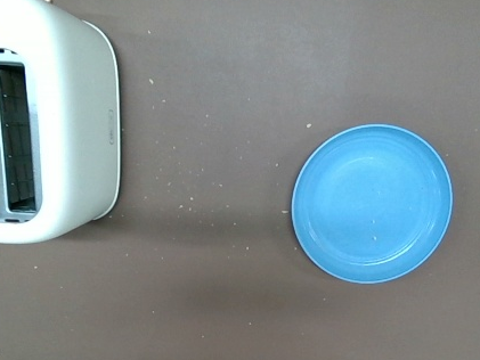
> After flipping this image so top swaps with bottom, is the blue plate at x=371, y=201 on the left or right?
Right.
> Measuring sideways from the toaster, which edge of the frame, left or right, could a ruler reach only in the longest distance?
Right.
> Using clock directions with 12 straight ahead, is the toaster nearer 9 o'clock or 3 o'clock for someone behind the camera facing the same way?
9 o'clock.
